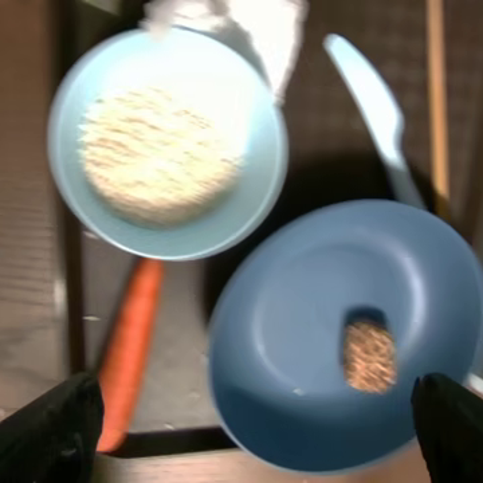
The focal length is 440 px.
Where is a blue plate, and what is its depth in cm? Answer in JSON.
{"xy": [369, 255], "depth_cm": 31.5}
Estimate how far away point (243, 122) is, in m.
0.253
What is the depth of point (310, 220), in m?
0.259
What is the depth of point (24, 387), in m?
0.291
